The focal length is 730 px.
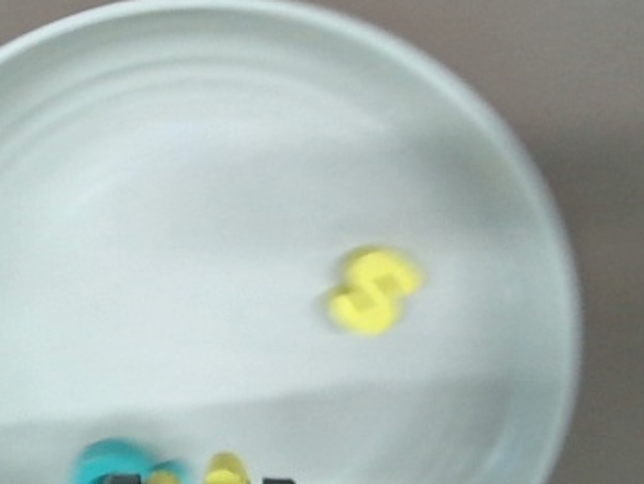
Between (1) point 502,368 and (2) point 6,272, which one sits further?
(1) point 502,368

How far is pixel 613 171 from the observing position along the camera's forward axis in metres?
0.22

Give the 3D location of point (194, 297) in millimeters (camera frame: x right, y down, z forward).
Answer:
(-36, 16, 202)

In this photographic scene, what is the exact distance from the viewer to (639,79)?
21.1cm

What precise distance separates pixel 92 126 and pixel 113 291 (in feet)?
0.15

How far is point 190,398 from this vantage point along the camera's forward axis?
8.24 inches

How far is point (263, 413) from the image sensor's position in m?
0.21

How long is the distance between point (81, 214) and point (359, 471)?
0.11m

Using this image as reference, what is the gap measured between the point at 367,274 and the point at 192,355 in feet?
0.18

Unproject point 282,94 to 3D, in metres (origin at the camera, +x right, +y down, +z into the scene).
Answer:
(-0.010, -0.037, 0.186)

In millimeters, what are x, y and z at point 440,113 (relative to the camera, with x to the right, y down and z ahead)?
(29, -32, 186)

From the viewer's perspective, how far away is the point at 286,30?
0.571ft

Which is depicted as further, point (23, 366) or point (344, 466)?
point (344, 466)

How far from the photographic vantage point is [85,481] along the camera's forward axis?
209 mm

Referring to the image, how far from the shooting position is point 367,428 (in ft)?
0.72

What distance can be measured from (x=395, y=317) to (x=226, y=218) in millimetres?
56

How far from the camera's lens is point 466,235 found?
0.663ft

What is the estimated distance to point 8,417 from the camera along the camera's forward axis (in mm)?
201

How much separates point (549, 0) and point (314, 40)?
6.9cm

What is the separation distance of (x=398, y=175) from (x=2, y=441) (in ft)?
0.45

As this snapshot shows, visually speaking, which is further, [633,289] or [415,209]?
[633,289]
